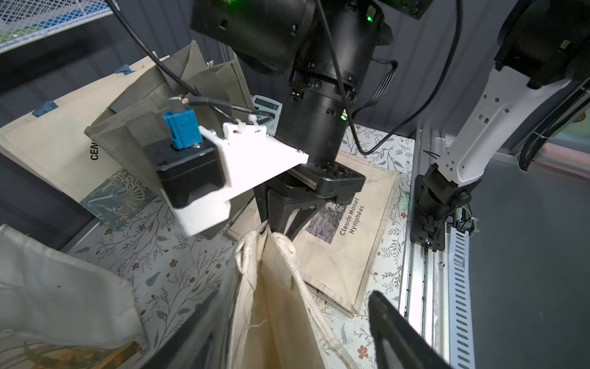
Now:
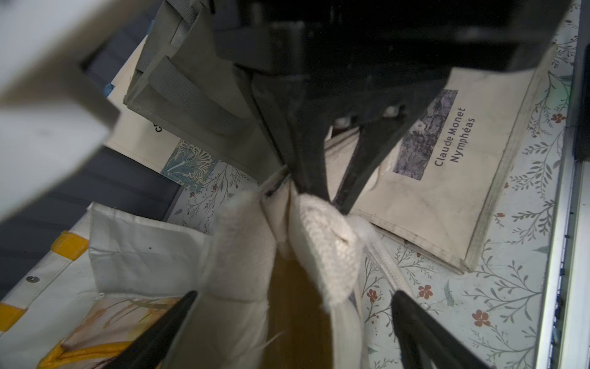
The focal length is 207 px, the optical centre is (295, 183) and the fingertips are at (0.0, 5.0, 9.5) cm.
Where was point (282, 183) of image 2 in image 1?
[265, 228]
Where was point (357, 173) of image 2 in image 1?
[295, 227]
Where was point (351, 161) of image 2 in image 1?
[293, 221]
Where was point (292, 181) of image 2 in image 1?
[269, 227]
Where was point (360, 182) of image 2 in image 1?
[296, 233]
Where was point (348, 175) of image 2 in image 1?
[291, 227]
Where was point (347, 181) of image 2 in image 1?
[290, 230]
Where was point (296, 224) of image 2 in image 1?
[270, 253]
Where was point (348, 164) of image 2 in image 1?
[291, 222]
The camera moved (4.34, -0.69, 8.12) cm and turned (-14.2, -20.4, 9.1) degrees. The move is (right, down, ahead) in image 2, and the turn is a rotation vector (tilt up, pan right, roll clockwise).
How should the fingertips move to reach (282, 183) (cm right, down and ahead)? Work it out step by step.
Match in image 1: (265, 228)
Lens distortion: small
With the camera's turn undone = (265, 228) rotated by (14.2, 20.4, -9.1) degrees = (343, 174)
Shift in x = 343 - 282 = 61 px
Pixels from centre = 343 - 295 = 48 px
Depth = (focal length × move right - pixels from centre × move ahead) / shift = (207 × 4.34 - 48 × 8.12) / 61 = (898.38 - 389.76) / 61 = 508.62 / 61 = 8.3 cm
Right of the camera = (x - centre x) × depth / focal length = (282 - 295) × 8.3 / 207 = -0.5 cm
Down from the camera = (y - centre y) × depth / focal length = (183 - 183) × 8.3 / 207 = 0.0 cm
Offset = (right, down, depth) - fingertips = (-0.5, 0.0, 8.3) - (0.0, 5.0, 9.5) = (-0.5, -5.0, -1.2) cm
Between the fingers? no
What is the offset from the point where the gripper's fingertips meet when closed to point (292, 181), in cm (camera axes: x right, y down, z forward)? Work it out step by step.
Match in image 1: (269, 227)
Lens distortion: small
With the camera's turn undone = (269, 227) rotated by (14.2, 20.4, -9.1) degrees = (347, 173)
Shift in x = 347 - 292 = 55 px
Pixels from centre = 347 - 295 = 52 px
Depth = (focal length × move right - pixels from centre × move ahead) / shift = (207 × 4.34 - 52 × 8.12) / 55 = (898.38 - 422.24) / 55 = 476.14 / 55 = 8.7 cm
Right of the camera = (x - centre x) × depth / focal length = (292 - 295) × 8.7 / 207 = -0.1 cm
Down from the camera = (y - centre y) × depth / focal length = (181 - 183) × 8.7 / 207 = -0.1 cm
Offset = (right, down, depth) - fingertips = (-0.1, -0.1, 8.7) - (0.0, 5.0, 9.5) = (-0.1, -5.1, -0.8) cm
Between the fingers? no
